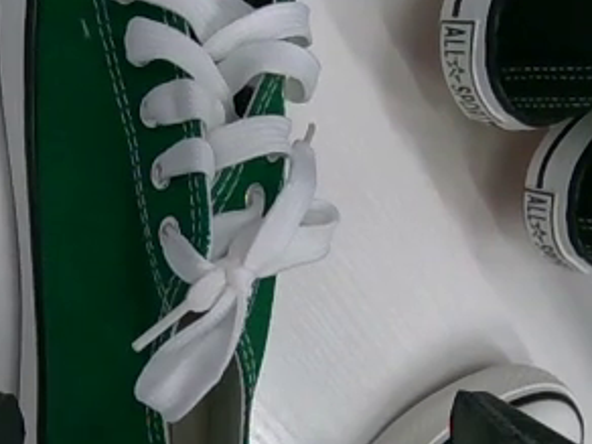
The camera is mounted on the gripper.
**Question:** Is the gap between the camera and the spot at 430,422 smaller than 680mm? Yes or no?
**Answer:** Yes

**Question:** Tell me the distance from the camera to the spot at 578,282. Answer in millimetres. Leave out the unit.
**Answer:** 391

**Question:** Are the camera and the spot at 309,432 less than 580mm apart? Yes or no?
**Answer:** Yes

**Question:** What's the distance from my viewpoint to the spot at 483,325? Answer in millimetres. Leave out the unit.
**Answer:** 360

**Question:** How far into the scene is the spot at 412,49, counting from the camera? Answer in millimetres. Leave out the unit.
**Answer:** 328

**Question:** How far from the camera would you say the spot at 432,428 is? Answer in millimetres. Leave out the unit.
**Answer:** 323

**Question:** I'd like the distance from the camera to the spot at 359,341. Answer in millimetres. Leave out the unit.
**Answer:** 325

